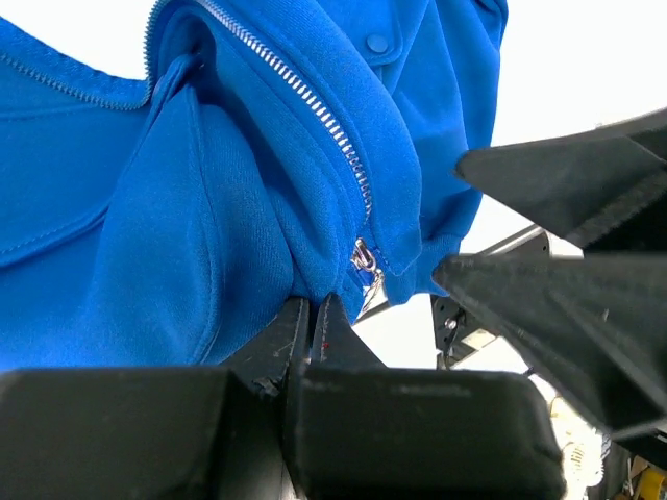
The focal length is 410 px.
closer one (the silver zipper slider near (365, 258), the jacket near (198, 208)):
The jacket.
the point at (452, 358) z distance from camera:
47 cm.
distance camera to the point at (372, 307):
39 cm.
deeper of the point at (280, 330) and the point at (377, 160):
The point at (377, 160).
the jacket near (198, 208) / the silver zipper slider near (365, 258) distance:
6 cm.
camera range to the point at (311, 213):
14 cm.
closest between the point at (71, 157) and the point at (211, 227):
The point at (211, 227).
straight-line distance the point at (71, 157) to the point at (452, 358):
42 cm.
